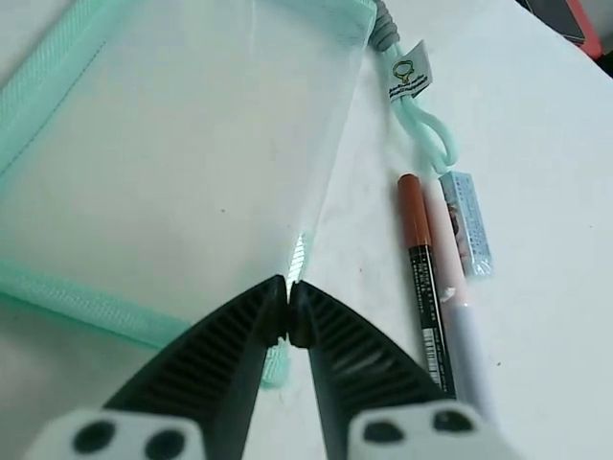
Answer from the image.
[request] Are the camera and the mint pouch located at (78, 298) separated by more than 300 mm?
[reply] no
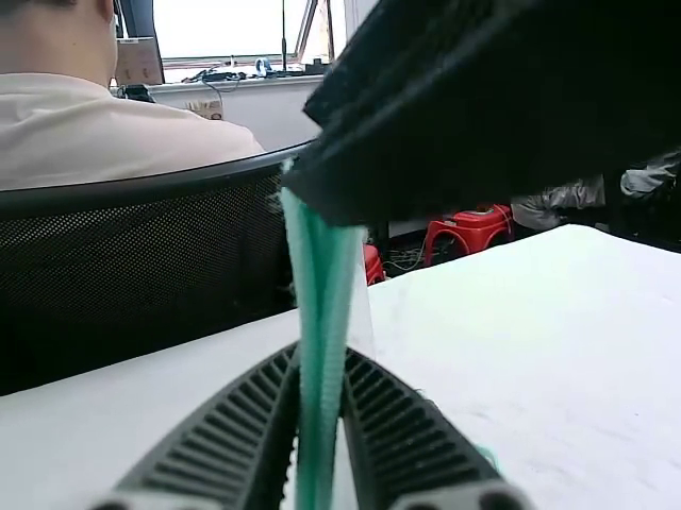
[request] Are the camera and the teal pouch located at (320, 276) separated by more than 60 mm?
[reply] yes
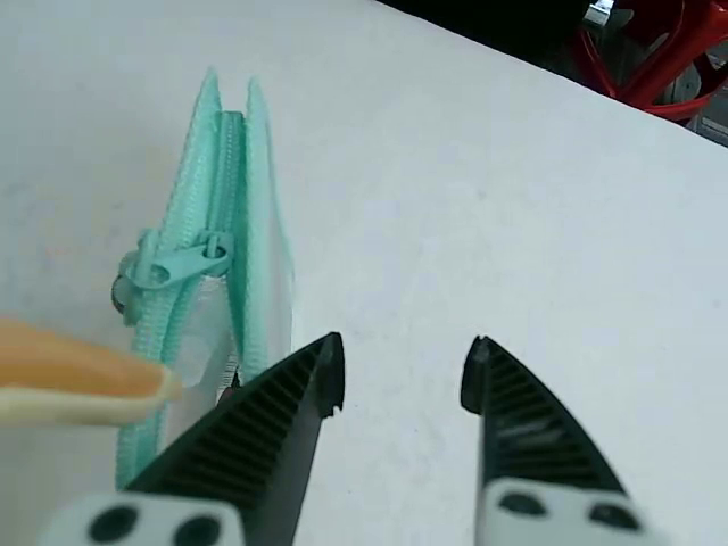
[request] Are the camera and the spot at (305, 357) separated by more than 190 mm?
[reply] no
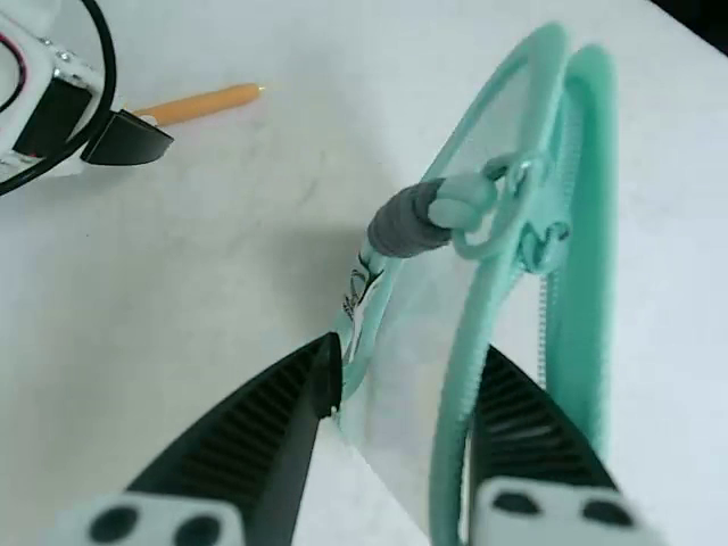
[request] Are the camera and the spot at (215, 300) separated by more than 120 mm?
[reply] yes
